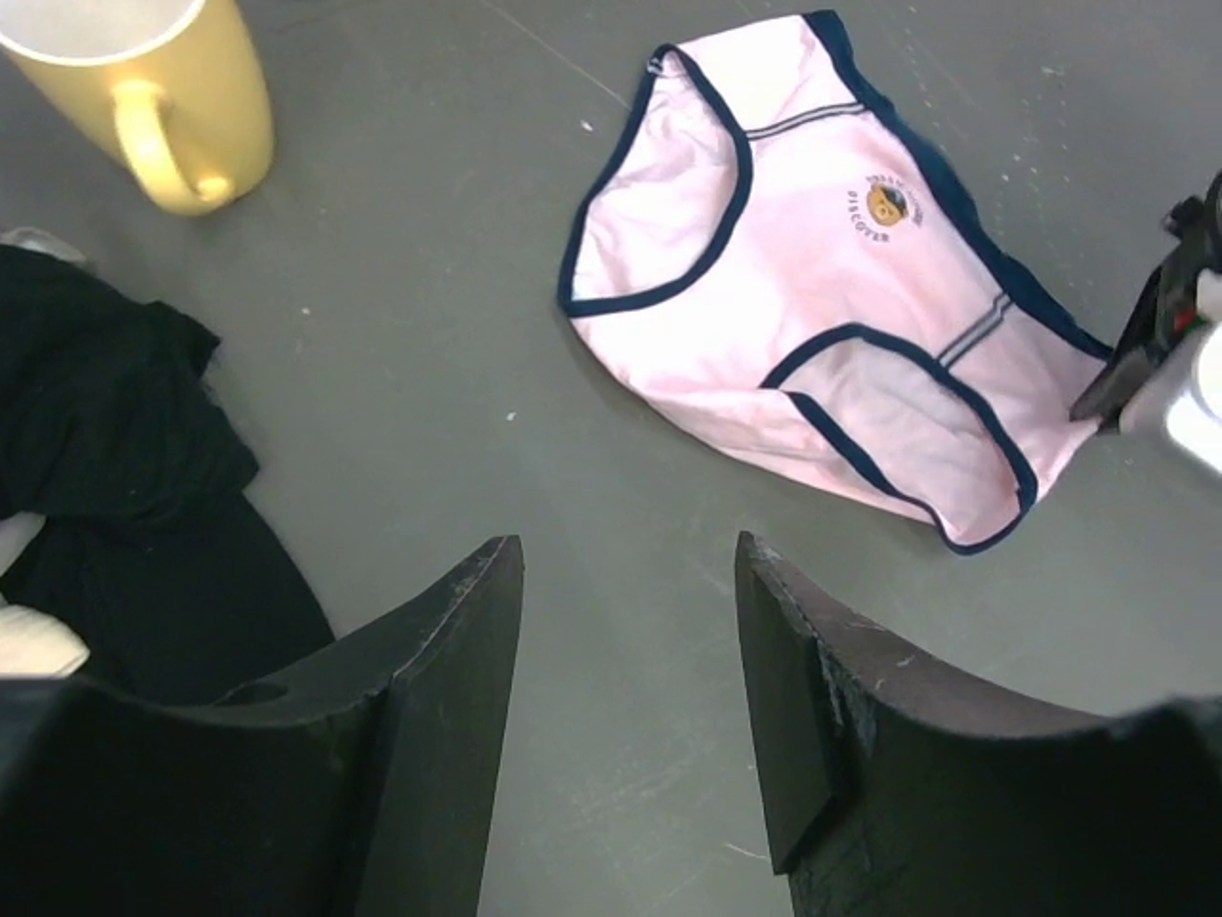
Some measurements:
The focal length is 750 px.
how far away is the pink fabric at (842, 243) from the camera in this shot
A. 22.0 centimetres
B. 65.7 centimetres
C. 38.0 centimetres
C
